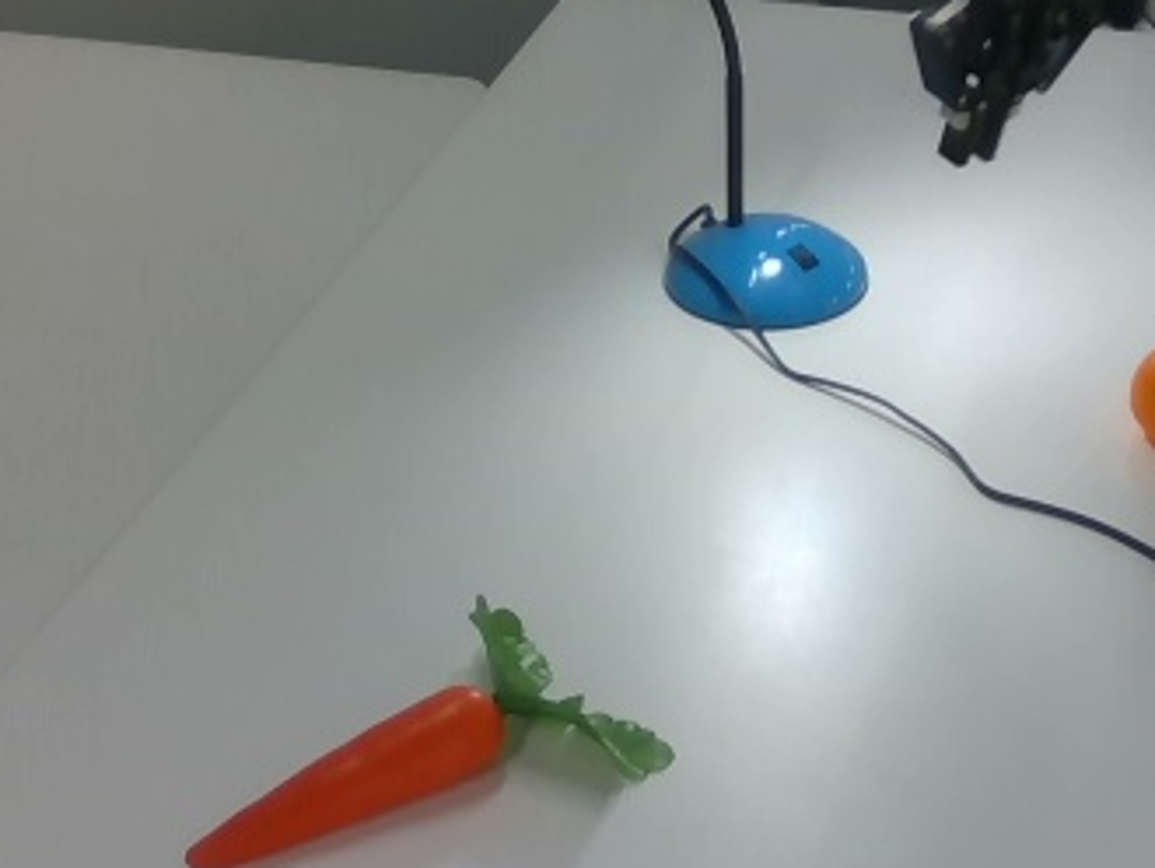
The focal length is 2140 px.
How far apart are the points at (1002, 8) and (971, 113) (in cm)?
6.6
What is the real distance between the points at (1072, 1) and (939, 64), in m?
0.10
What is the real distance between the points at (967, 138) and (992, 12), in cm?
8.4
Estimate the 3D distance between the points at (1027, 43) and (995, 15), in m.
0.04
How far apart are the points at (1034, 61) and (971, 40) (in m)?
0.05
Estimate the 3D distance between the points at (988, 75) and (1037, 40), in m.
0.04
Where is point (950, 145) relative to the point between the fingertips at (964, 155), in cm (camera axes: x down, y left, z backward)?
-0.2, 1.3, 2.3
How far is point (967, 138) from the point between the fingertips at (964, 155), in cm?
2.8
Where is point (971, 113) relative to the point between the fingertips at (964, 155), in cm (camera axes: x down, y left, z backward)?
-1.7, 0.4, 4.1
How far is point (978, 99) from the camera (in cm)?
124.6
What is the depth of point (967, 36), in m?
1.22
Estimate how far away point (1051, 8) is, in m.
1.22
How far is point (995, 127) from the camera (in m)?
1.28
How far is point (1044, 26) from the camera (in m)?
1.23
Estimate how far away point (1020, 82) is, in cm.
125.7
